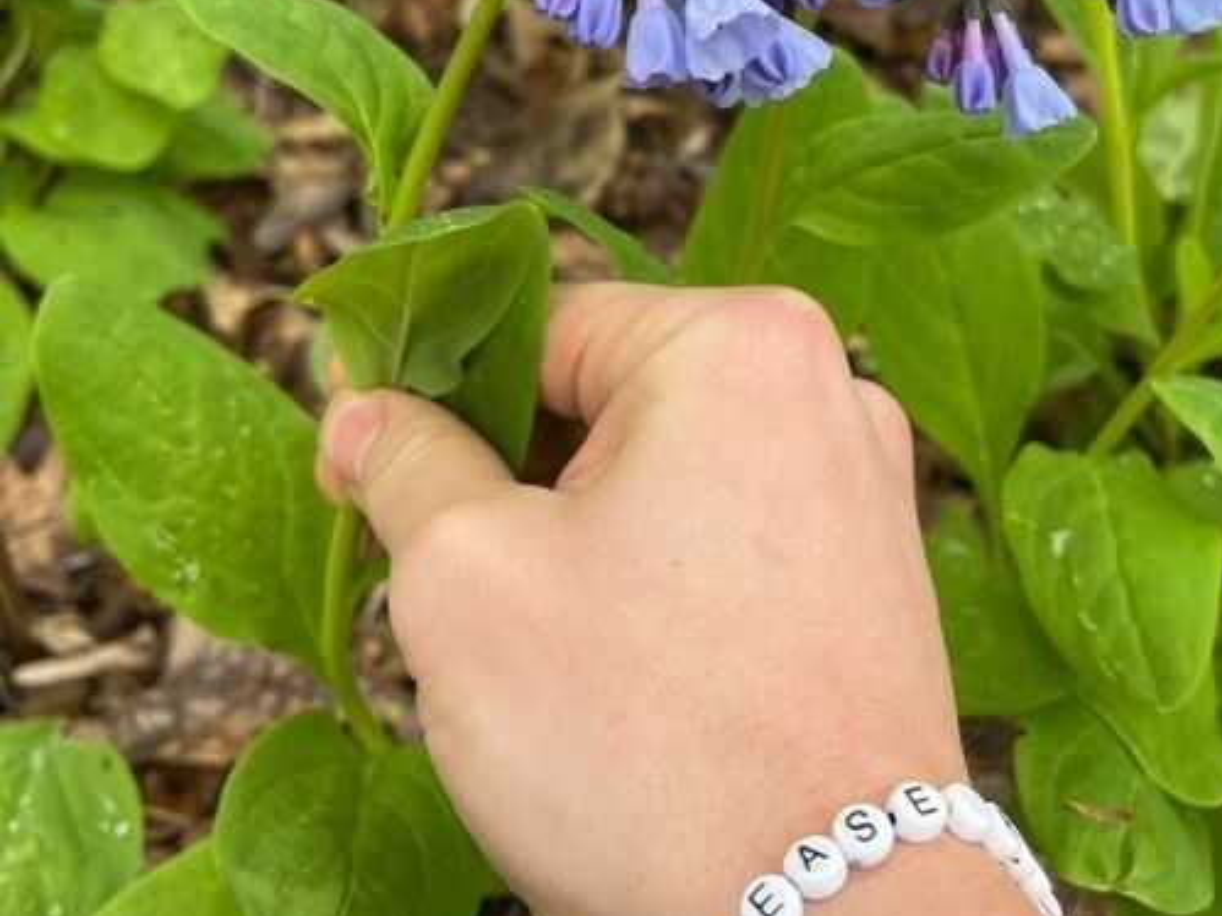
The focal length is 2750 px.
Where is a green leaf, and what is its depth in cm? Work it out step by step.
Location: (187, 464)
Edges: (59, 282), (319, 664)
Size in the image = √((319 - 59)² + (664 - 282)²) = 462 px
True size ≈ 8.1 cm
Distance = focal length · true size / size in the image = 2750 · 8.1 / 462 = 48.2 cm
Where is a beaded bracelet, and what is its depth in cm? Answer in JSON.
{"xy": [873, 848], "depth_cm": 36.4}
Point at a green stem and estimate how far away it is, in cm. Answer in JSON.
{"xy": [395, 219], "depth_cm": 43.0}
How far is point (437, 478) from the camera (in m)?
0.41
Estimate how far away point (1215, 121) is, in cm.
61.3
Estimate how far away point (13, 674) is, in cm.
56.5
